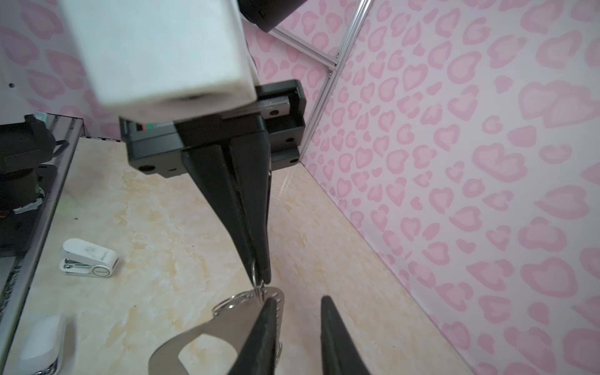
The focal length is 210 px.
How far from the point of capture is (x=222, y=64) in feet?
0.154

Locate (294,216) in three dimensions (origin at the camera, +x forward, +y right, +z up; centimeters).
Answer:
(63.3, -1.0, -7.9)

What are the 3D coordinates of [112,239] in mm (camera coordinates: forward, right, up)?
(367, -324, -84)

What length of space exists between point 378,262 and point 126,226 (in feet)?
2.053

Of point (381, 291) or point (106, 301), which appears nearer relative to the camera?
point (106, 301)

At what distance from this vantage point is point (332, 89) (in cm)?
85.6

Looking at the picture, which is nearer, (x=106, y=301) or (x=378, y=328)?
(x=106, y=301)

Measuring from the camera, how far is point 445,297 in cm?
54.0

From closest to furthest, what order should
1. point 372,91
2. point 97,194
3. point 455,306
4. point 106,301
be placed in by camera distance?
point 106,301 → point 97,194 → point 455,306 → point 372,91

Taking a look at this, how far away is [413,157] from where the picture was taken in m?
0.617

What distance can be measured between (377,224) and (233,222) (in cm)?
65.8

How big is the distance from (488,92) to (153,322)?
2.585ft

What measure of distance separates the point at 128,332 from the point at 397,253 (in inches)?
25.25

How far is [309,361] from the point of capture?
347 mm

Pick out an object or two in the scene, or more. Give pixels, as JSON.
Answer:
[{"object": "keyring", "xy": [232, 302]}]

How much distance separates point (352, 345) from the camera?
0.067m

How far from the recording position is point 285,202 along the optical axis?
66.9cm

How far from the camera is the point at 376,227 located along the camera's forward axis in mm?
697
